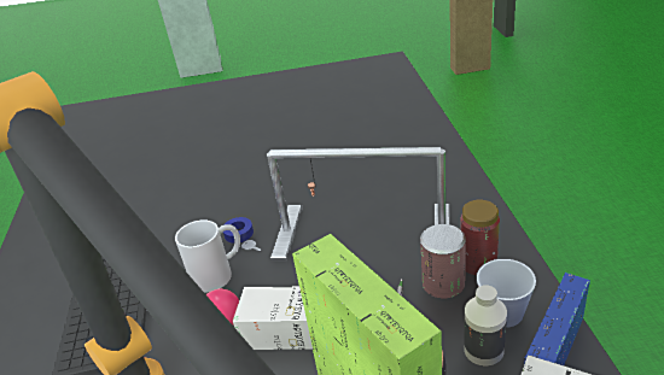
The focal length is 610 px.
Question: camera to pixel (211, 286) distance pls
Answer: I'd say 110.1 centimetres.

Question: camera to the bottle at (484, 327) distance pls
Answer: I'd say 84.9 centimetres.

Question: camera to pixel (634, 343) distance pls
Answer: I'd say 160.1 centimetres.

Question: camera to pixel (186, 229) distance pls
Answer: I'd say 110.1 centimetres.

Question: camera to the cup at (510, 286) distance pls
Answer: I'd say 98.3 centimetres.

